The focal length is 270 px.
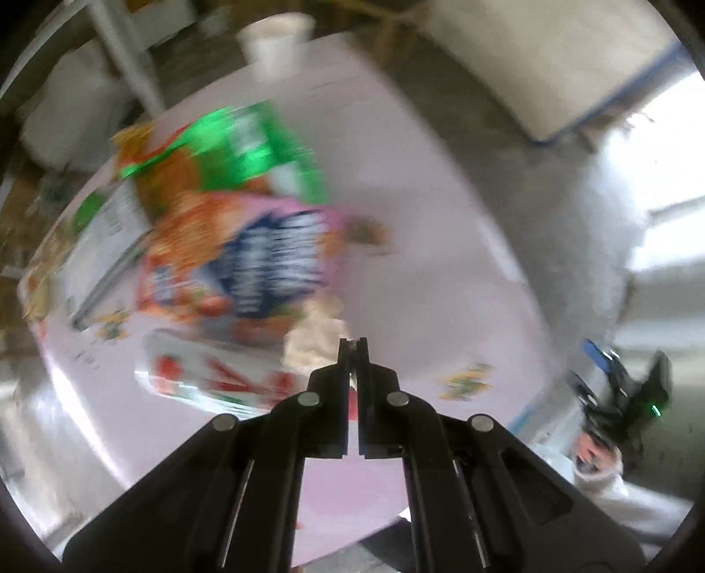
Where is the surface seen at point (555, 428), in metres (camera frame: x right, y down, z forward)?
(0.872, 0.625, 0.800)

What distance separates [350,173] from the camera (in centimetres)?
29.2

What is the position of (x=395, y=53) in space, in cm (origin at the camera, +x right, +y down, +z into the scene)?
(19.1, -106.2, 90.5)

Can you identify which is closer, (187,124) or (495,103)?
(187,124)

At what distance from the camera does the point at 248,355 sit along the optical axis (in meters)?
0.23

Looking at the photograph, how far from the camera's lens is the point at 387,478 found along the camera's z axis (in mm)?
256

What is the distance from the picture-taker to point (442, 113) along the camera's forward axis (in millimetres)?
886

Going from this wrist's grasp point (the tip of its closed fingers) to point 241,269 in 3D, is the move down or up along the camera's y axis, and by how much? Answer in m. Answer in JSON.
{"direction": "up", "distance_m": 0.048}

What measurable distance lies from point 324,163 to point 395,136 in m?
0.10

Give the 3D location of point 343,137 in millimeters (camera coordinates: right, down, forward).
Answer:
(-12, -177, 297)

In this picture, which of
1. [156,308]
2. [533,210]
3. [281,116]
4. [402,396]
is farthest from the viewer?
[533,210]

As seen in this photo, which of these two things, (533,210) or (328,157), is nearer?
(328,157)

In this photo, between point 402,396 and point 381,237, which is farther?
point 381,237

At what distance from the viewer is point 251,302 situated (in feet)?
0.81

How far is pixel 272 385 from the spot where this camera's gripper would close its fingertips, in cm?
12.5

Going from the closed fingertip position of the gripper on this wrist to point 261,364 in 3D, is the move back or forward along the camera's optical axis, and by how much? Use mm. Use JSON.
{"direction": "forward", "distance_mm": 97}

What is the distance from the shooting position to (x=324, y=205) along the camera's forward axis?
0.28 m

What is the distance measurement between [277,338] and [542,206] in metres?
1.15

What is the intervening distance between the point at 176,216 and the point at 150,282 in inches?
3.07

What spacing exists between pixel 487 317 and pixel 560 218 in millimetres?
1037

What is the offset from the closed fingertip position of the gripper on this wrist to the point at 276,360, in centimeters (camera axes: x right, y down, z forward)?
(-7.1, 3.6, 10.4)

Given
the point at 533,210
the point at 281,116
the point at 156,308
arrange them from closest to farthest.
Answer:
the point at 156,308, the point at 281,116, the point at 533,210

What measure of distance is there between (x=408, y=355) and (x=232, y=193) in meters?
0.25

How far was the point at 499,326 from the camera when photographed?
11.60 inches

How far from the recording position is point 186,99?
0.28m

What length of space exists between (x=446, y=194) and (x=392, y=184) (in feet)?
0.23

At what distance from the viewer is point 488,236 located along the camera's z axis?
31.1cm
